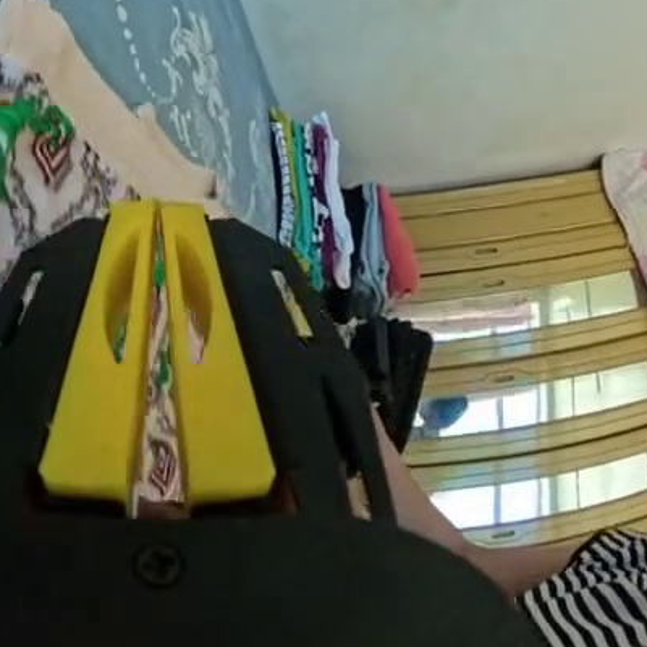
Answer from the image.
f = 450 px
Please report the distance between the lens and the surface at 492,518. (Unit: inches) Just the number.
74.2
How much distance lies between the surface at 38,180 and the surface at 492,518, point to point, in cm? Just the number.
211.3
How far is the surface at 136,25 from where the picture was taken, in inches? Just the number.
13.9
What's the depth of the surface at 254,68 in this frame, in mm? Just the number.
966
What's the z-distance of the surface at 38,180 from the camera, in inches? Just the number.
8.2
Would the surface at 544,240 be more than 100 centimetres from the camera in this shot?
yes
